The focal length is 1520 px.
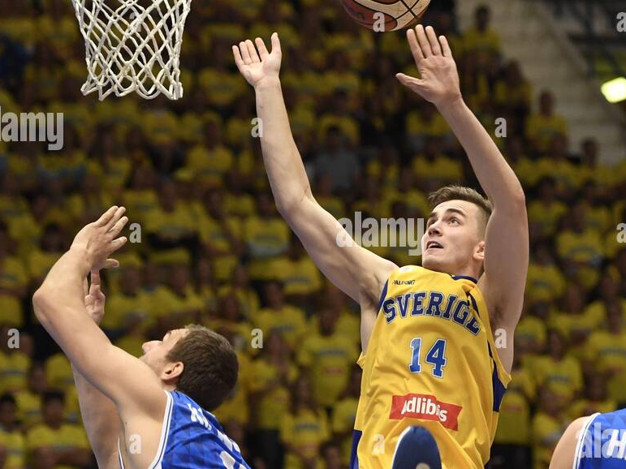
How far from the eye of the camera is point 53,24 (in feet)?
38.6

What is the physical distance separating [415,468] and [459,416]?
2.55 ft

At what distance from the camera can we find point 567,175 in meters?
12.6

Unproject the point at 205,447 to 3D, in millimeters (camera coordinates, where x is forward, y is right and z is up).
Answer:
(4391, -310, -616)

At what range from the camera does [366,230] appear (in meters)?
10.9

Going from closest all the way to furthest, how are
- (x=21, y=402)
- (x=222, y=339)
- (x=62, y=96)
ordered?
(x=222, y=339) < (x=21, y=402) < (x=62, y=96)

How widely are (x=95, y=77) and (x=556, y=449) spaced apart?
2499 mm

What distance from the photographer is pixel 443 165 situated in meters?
12.1

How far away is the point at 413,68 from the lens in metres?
13.1

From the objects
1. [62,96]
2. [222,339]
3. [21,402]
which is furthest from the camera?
[62,96]

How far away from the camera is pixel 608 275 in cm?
1159

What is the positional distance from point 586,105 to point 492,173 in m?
10.2

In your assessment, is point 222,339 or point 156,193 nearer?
point 222,339

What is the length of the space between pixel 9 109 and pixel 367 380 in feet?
22.4

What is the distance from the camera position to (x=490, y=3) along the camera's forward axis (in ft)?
49.3

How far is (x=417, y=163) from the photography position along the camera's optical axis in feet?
39.7

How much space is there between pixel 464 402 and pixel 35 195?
670 cm

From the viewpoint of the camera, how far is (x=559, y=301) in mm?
11614

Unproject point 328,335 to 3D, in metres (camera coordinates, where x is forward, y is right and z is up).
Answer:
(10.45, 0.11, -0.70)

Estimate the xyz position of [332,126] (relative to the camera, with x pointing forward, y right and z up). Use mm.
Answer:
(11998, 154, 855)

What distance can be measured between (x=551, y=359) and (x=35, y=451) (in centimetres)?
380

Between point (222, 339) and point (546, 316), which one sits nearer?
point (222, 339)

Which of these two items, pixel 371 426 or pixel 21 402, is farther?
pixel 21 402
